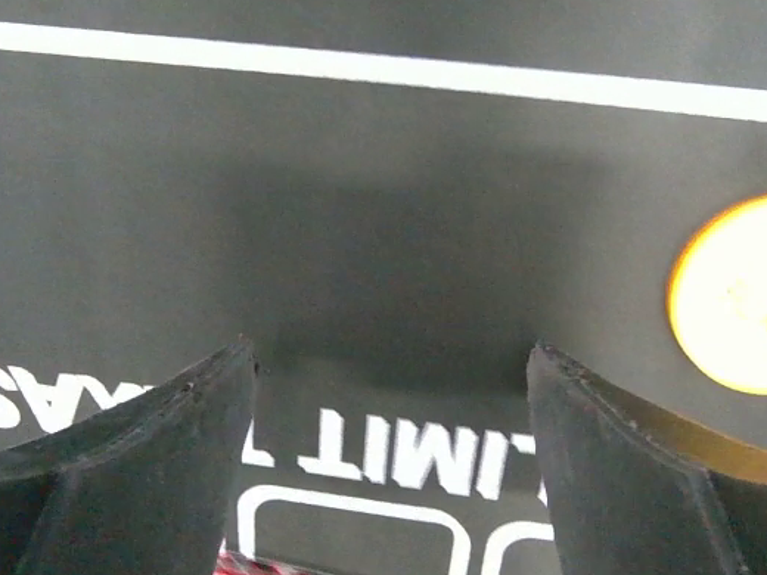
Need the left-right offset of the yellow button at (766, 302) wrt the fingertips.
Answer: Right 9.1 cm
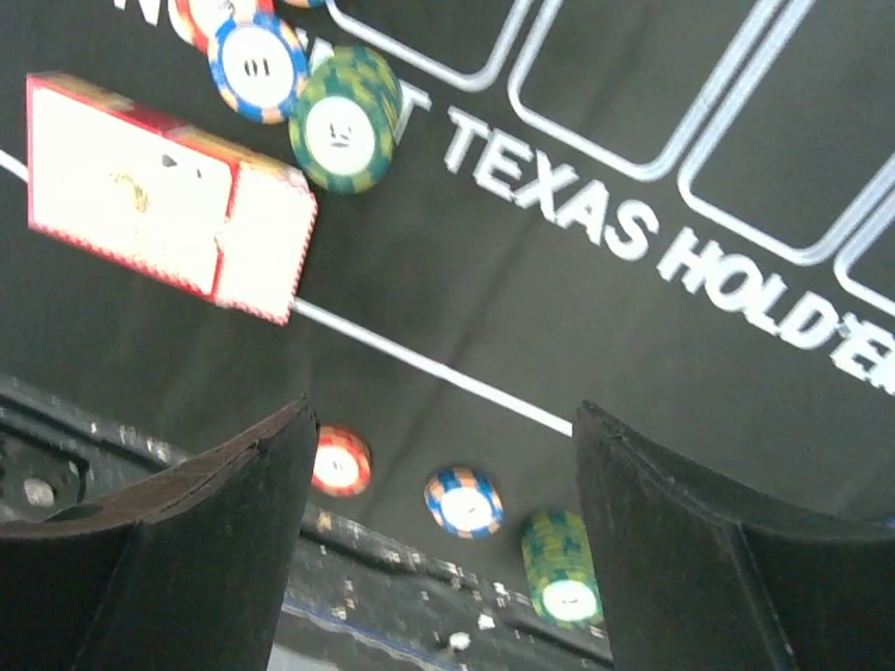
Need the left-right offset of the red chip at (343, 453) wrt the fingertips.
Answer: Left 5.7 cm
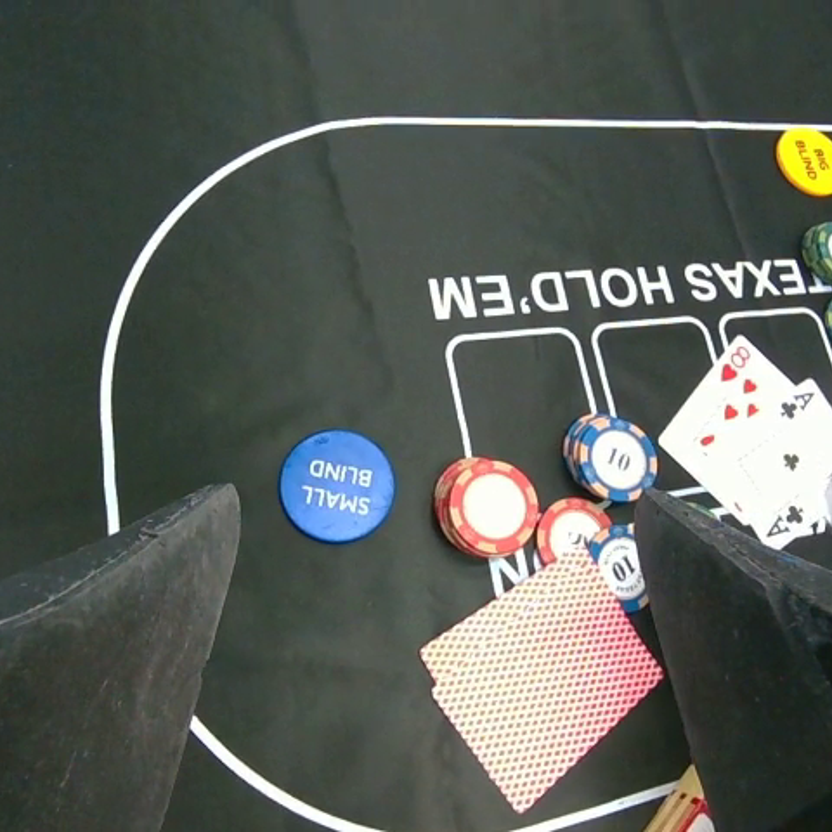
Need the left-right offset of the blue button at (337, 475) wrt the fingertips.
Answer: Left 4.5 cm
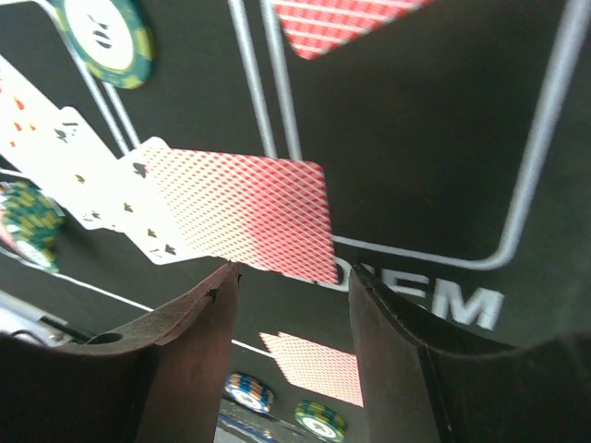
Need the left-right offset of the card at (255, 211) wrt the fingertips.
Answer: Left 1.6 cm
